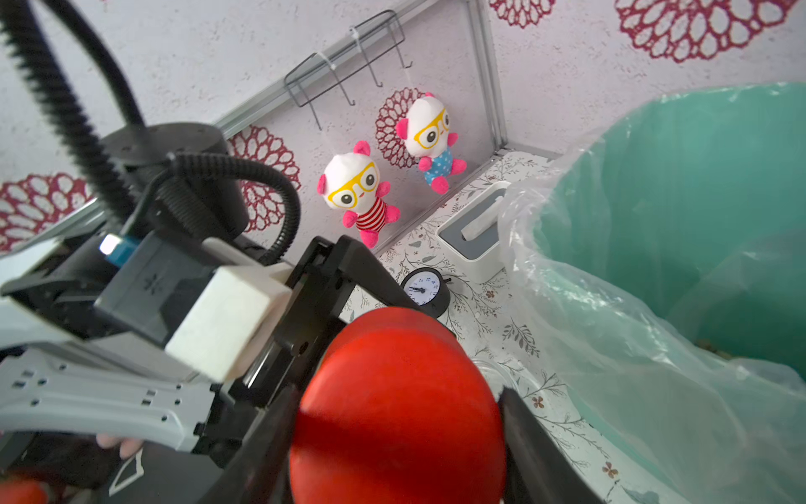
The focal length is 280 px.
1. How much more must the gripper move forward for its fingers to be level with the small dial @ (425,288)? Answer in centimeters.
about 36.1 centimeters
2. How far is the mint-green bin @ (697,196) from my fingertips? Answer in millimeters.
about 330 millimeters
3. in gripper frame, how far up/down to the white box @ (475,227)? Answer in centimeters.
down by 10.6 centimeters
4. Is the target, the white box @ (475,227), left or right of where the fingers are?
right
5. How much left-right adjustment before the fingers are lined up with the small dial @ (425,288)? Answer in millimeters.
right by 42 millimeters
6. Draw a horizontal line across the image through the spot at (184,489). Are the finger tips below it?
no
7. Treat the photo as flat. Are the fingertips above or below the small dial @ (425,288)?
below
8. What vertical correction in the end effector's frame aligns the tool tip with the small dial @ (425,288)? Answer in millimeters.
down by 201 millimeters
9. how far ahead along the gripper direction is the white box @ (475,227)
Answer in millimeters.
about 398 millimeters
